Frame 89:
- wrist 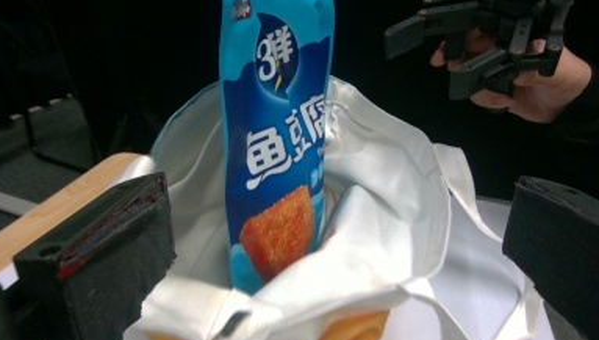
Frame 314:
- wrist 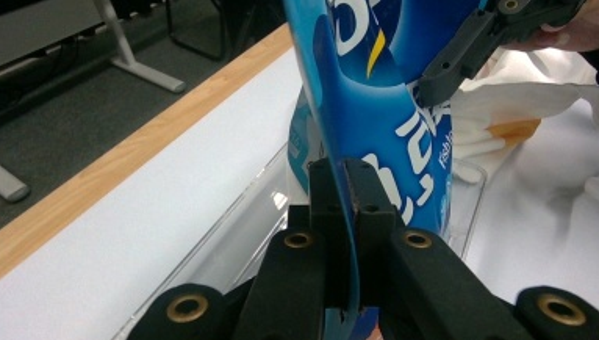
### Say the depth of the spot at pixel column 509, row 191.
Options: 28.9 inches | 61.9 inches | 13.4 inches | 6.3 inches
13.4 inches

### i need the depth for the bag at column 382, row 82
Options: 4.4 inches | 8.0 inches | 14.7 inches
4.4 inches

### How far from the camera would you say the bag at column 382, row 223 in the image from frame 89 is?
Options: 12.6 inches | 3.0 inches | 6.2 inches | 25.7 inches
12.6 inches

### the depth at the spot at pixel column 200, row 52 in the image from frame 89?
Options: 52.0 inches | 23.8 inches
52.0 inches

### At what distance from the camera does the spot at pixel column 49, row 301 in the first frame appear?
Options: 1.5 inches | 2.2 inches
2.2 inches

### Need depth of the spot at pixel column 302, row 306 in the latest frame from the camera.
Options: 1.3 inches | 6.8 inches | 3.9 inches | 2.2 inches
2.2 inches

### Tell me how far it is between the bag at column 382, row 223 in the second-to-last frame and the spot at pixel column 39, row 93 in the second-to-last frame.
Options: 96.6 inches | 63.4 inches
96.6 inches

